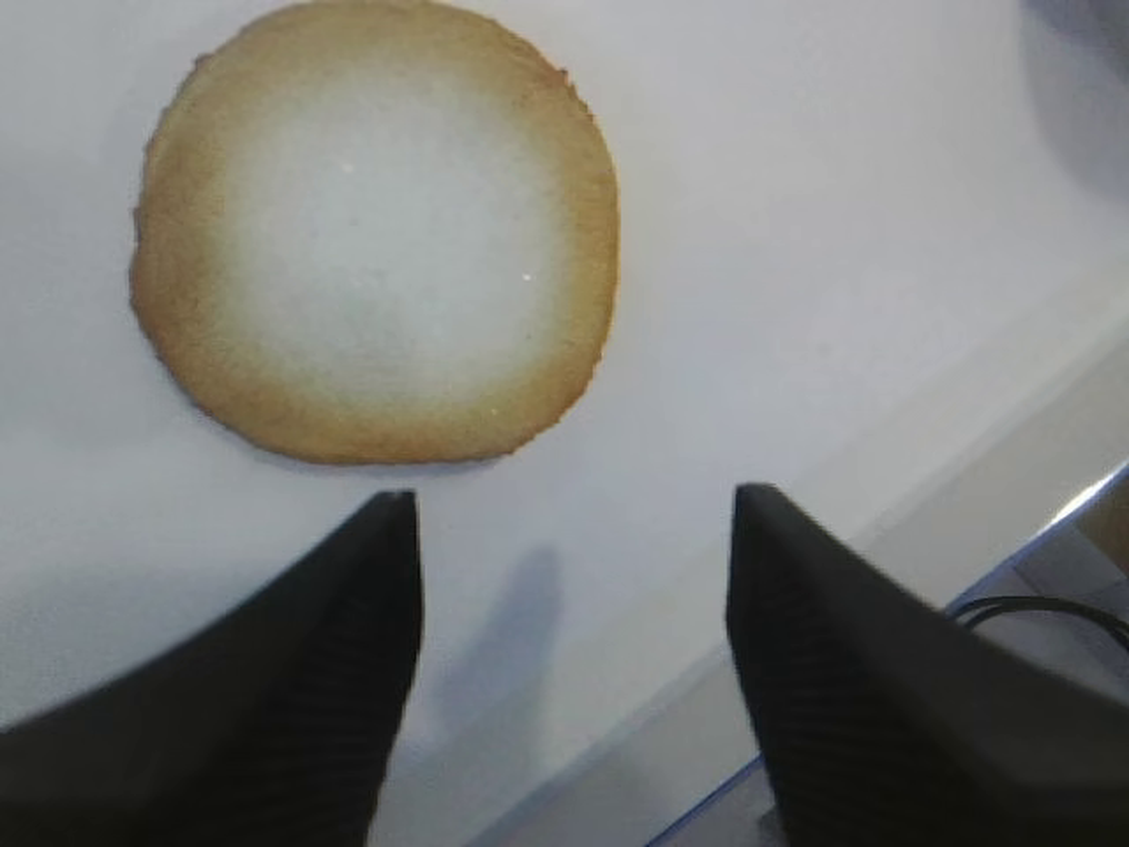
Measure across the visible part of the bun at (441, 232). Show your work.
Actual size ~ 9.4 cm
Edge pixels: (136, 232), (620, 232)
Size in the image = 620 - 136 = 484 px
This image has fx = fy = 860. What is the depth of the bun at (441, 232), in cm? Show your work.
Depth = focal length * actual size / size in the image = 860 * 9.4 / 484 = 16.7 cm
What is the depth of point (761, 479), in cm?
21.5
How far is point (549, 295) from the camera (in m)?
0.180
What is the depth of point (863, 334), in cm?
21.0
